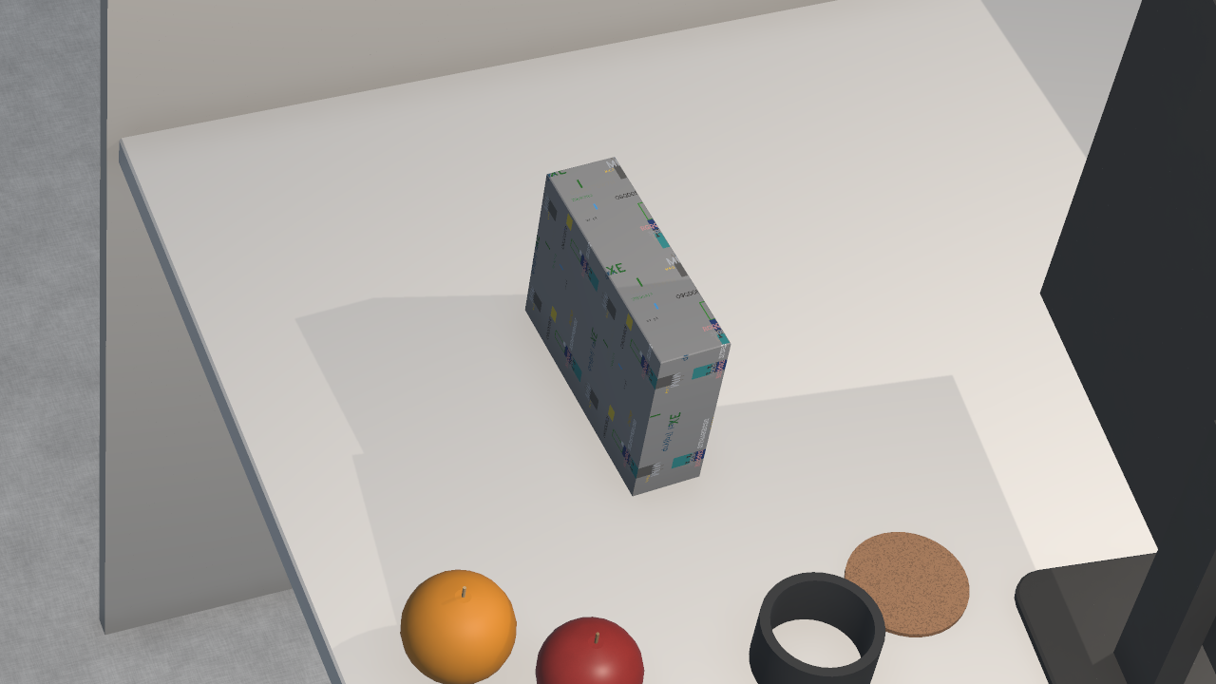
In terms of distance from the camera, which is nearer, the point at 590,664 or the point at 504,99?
the point at 590,664

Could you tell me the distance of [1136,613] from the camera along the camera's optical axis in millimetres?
2204

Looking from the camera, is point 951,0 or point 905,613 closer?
point 905,613

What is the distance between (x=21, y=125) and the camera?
134.63 inches

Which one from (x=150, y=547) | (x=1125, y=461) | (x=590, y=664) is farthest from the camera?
(x=150, y=547)

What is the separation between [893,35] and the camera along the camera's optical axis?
267.4 cm

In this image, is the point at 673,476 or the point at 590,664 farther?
the point at 673,476

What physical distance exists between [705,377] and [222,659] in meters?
0.93

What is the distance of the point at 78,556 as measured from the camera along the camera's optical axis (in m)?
3.05

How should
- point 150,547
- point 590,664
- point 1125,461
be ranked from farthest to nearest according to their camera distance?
point 150,547 → point 1125,461 → point 590,664

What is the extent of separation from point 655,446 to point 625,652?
0.639 feet

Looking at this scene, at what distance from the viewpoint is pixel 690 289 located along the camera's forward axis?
2.23 meters

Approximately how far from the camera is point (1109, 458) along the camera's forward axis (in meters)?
2.39

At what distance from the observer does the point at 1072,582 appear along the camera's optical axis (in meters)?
2.29

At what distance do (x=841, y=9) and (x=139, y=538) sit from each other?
2.722 ft

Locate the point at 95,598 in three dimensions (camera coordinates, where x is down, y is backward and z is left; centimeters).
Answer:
(25.3, -301.6, 50.4)

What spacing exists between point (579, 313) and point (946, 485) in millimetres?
313

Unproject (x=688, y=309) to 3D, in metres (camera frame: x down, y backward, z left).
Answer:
(-0.024, -2.222, -0.058)

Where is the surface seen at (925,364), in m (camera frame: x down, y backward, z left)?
(0.018, -2.427, -0.252)

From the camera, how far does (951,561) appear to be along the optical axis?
2295 millimetres

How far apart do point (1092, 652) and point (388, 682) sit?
0.52 m

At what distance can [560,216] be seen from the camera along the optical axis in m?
2.29

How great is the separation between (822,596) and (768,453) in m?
0.16
